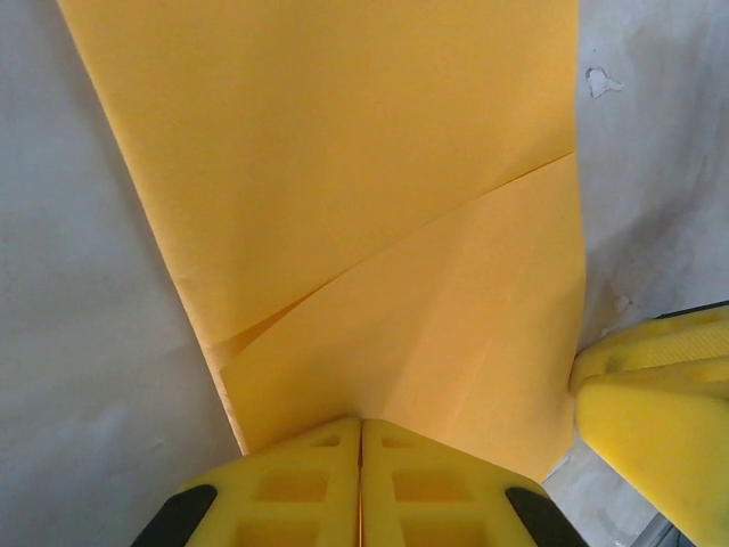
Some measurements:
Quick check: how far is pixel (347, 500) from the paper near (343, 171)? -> I get 5.0 cm.
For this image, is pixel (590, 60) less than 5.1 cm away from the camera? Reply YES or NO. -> NO
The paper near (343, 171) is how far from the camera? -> I'd estimate 7.5 cm.
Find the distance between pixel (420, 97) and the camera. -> It's roughly 8.0 cm from the lens.
